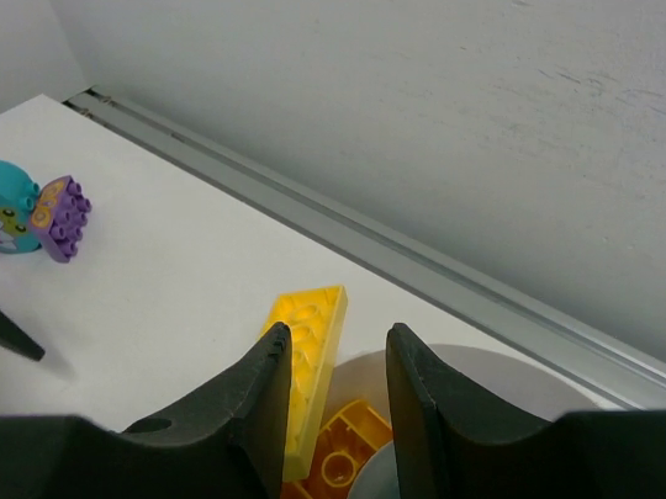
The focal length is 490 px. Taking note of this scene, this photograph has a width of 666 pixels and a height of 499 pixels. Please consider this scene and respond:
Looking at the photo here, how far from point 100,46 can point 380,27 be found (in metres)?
0.391

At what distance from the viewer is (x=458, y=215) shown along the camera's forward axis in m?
0.356

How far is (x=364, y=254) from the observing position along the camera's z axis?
1.204 ft

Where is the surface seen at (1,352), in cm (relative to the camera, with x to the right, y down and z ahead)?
(-20.9, 6.6, 30.7)

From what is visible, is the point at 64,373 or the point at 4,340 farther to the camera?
the point at 64,373

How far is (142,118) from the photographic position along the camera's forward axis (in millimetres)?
521

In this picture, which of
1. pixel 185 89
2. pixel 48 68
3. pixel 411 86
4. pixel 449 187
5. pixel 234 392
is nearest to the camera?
pixel 234 392

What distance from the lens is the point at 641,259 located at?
28.2cm

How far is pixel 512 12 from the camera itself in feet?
0.818

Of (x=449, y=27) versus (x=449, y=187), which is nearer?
(x=449, y=27)

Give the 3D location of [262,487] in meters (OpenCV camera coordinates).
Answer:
(-0.014, 0.047, 0.094)

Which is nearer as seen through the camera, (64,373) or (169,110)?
(64,373)

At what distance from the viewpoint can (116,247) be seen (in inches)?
14.36

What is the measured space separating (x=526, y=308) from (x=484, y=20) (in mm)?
185

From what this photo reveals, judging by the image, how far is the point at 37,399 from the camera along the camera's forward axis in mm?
283

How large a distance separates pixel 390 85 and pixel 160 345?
226 millimetres

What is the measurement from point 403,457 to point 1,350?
11.85 inches

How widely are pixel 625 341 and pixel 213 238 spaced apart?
30.0 cm

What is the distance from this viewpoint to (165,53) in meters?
0.477

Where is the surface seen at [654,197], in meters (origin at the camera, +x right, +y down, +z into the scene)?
(0.175, -0.028, 0.258)

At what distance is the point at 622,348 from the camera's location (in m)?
0.302

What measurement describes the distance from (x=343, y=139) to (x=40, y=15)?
429 millimetres

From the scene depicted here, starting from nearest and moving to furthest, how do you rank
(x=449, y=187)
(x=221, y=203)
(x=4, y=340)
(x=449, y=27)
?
(x=4, y=340), (x=449, y=27), (x=449, y=187), (x=221, y=203)
